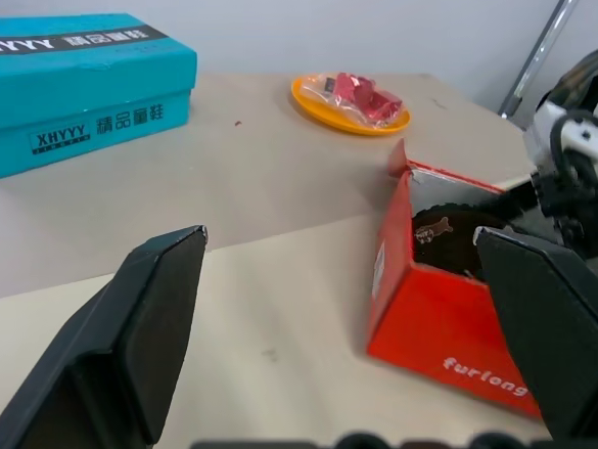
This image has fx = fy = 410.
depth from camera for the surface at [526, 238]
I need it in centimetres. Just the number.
8.6
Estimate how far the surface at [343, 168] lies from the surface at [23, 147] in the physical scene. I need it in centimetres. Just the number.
32.0
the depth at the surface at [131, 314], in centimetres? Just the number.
6.5
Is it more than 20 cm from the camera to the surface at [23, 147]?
yes
